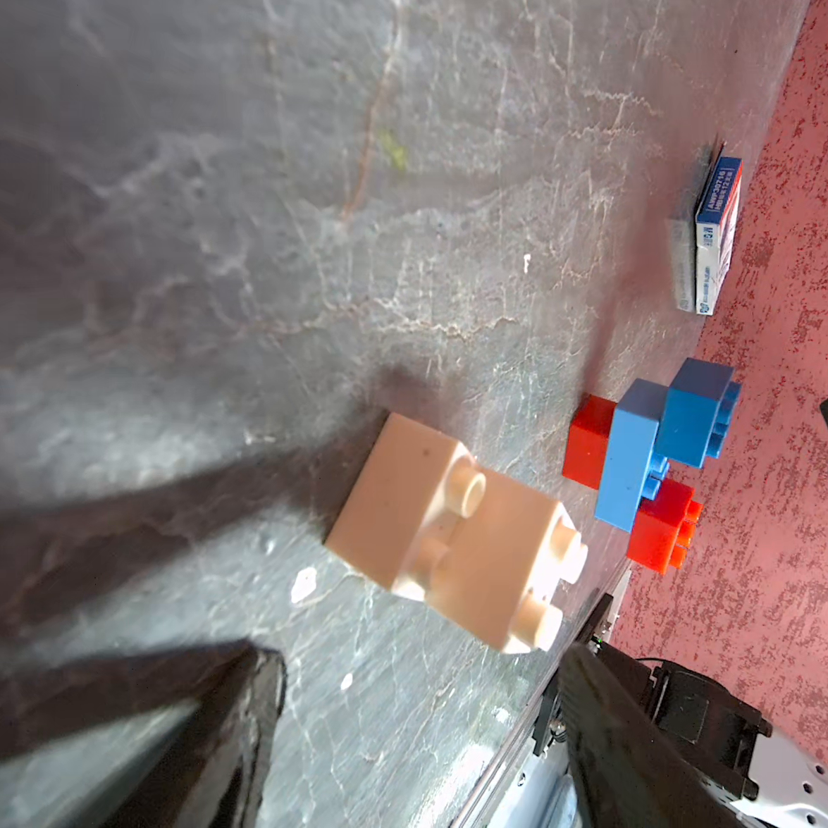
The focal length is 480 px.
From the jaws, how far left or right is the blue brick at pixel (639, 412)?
Estimate: 0.099 metres right.
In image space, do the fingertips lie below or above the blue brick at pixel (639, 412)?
The fingertips appear below the blue brick at pixel (639, 412) in the image.
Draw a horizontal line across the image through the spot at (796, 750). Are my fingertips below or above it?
In the image, the fingertips are above the spot at (796, 750).
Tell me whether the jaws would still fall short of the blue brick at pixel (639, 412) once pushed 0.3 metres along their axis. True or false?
false
